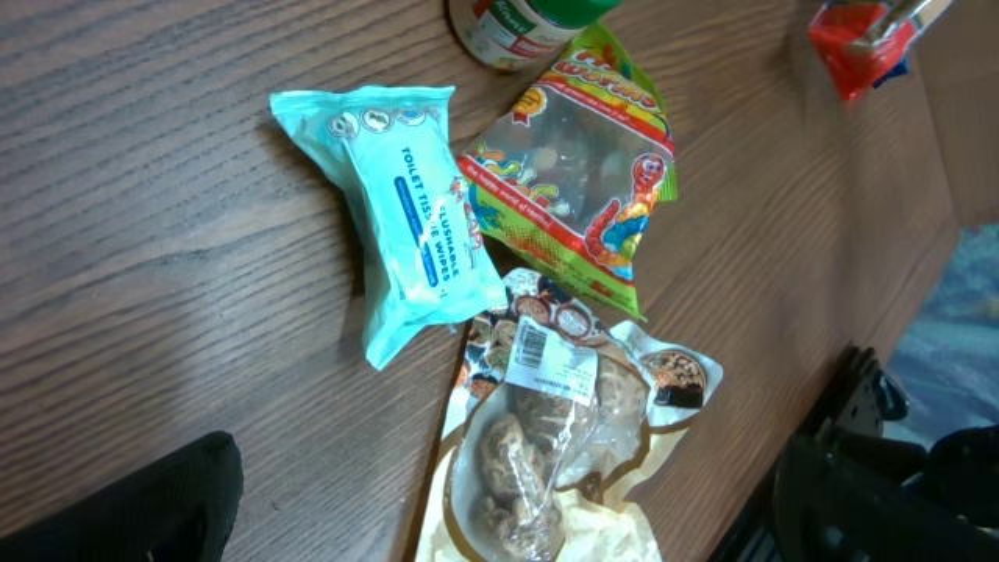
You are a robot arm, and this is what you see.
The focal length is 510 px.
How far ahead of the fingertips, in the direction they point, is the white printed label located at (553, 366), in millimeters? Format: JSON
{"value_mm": 154}
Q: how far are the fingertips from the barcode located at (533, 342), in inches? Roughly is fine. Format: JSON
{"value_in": 7}
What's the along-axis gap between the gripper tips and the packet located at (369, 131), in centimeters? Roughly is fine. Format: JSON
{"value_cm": 15}
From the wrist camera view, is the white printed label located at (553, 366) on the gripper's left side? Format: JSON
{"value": false}
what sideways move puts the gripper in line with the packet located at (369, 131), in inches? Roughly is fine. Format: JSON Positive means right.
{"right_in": -2}
